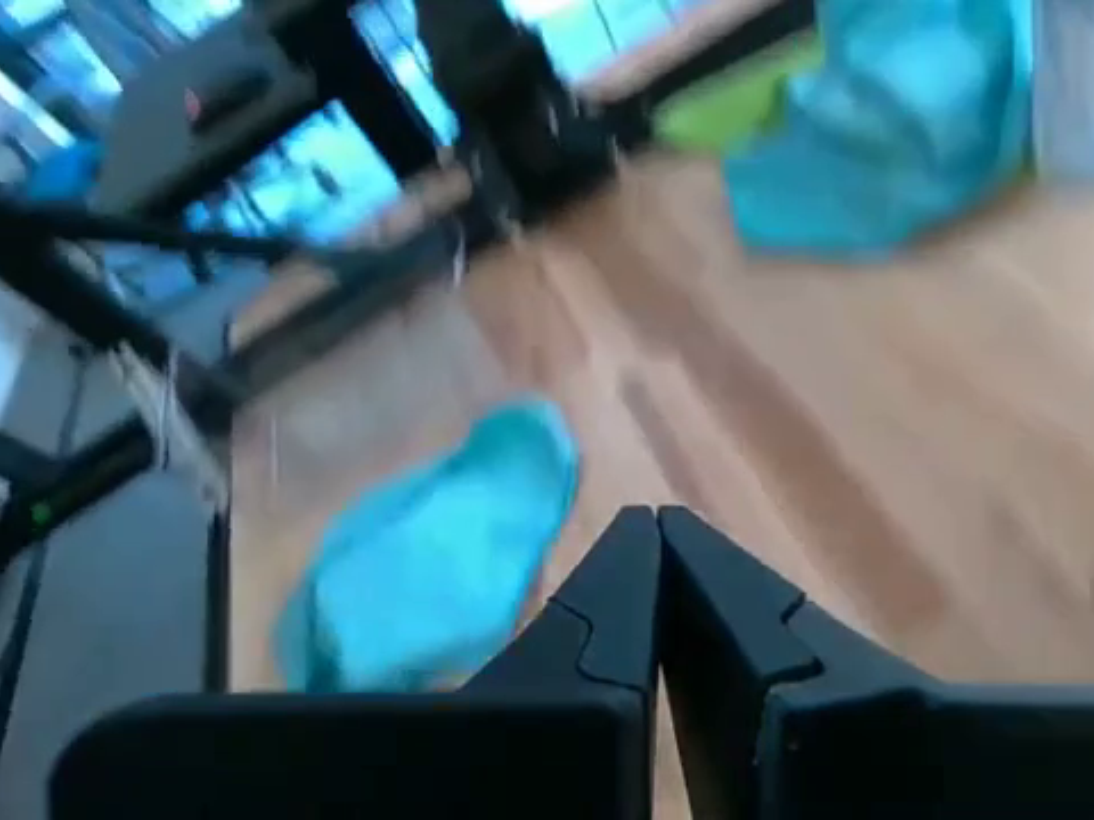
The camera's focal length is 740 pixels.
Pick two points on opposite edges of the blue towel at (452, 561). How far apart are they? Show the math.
Physical span ≈ 22.5 cm
Edge pixels: (283, 671), (576, 481)
Span in the image = √((576 - 283)² + (671 - 481)²) = 349 px
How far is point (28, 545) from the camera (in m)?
0.70
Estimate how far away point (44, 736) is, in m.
1.81
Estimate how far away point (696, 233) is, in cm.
54.6
